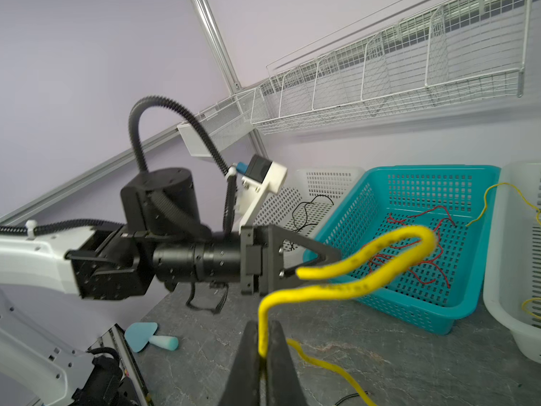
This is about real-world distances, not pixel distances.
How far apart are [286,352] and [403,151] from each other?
0.689m

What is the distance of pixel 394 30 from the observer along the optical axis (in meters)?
0.492

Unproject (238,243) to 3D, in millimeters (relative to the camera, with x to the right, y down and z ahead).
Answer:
(-35, 41, 263)

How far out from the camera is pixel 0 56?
1.625 ft

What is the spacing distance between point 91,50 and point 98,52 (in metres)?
0.015

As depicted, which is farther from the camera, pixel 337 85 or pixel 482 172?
pixel 337 85

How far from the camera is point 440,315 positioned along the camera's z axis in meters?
0.312

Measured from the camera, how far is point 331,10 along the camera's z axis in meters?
0.558

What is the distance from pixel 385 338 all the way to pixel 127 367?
0.570 meters

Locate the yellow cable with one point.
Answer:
(342, 288)

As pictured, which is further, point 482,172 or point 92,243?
point 482,172

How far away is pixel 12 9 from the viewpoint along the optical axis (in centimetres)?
49.9

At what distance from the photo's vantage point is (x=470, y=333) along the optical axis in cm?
37.7

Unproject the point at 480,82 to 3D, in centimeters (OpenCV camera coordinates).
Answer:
(30.0, -16.2, 35.5)

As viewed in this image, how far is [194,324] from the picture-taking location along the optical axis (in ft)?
1.965

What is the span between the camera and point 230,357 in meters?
0.074

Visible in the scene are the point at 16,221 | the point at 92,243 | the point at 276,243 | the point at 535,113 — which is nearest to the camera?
the point at 276,243

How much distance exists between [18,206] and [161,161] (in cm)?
34.7
